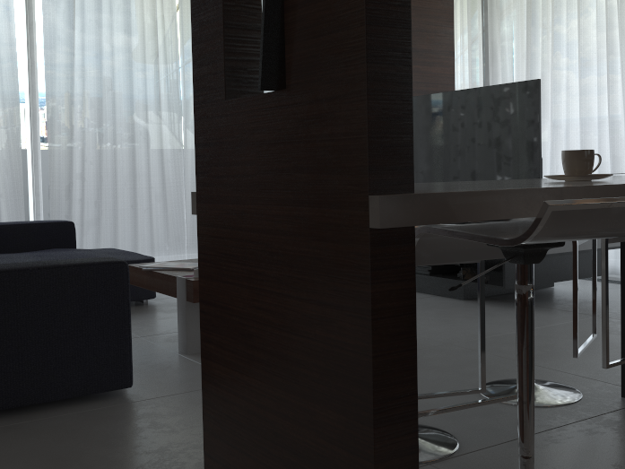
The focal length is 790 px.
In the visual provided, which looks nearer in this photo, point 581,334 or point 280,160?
point 280,160

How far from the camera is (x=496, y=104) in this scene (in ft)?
15.5

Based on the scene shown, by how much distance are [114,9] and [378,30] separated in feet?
17.1

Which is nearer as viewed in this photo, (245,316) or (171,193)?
(245,316)

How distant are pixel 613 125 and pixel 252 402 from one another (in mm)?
4515

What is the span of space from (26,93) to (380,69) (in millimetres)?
5112

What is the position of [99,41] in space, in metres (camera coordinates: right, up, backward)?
(-1.64, 1.49, -6.03)

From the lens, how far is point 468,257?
76.5 inches

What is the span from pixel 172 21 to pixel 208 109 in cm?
474

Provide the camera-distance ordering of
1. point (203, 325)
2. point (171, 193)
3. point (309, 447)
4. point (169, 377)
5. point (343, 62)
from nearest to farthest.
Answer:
point (343, 62), point (309, 447), point (203, 325), point (169, 377), point (171, 193)

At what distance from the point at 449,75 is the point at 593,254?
3223mm

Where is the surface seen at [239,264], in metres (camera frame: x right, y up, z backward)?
(-0.17, -0.07, -1.86)

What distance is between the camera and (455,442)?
7.68ft

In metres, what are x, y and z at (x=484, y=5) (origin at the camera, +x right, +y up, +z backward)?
(1.42, 1.89, -6.53)

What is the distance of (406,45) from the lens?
147 cm

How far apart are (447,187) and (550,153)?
4.54 metres

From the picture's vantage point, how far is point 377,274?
4.79ft

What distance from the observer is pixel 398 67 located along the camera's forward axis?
1461 mm

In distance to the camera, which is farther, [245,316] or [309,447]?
[245,316]

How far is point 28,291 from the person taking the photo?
2.67 m

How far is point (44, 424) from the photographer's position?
8.47 feet

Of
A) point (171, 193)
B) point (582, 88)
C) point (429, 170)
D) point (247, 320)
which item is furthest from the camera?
point (171, 193)

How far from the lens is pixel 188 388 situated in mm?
2985
